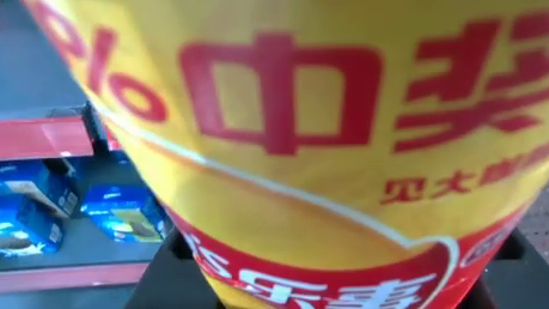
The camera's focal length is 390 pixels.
What is the distance between the camera and the spot at pixel column 42, row 46? Answer in m. Number only.
0.449

Is the camera closer to the spot at pixel column 97, row 208 than to the spot at pixel column 103, row 170?
Yes.

Which of these two is further from the camera: the spot at pixel column 41, row 123, the spot at pixel column 103, row 231?
spot at pixel column 103, row 231

How much is the distance from the spot at pixel column 29, row 197 to the spot at pixel column 41, row 123? Answer in m. Number only.
0.391

From where this photo was taken, how far away is the spot at pixel column 29, row 197? Answer in m. Number only.
0.712

Is the spot at pixel column 140, row 218 more distant from the camera than 1 metre?
No.

I'm wondering how far the spot at pixel column 103, row 231 is from the spot at pixel column 42, row 46. Answer in m. Number only.
0.422

I'd like to know the distance between the spot at pixel column 140, row 218 and the spot at pixel column 97, row 208. Answer in m. Number only.
0.068

